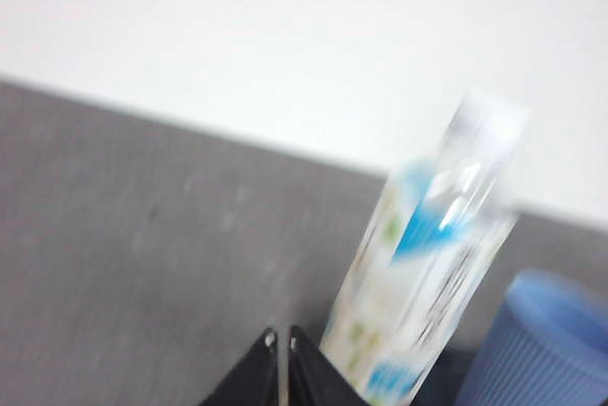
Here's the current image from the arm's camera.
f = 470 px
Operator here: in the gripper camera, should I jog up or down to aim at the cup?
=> Down
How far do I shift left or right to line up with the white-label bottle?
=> Right: 0.06 m
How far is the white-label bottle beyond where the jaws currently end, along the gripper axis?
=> 0.10 m
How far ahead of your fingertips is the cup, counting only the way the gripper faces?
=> 0.13 m
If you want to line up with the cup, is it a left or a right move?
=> Right
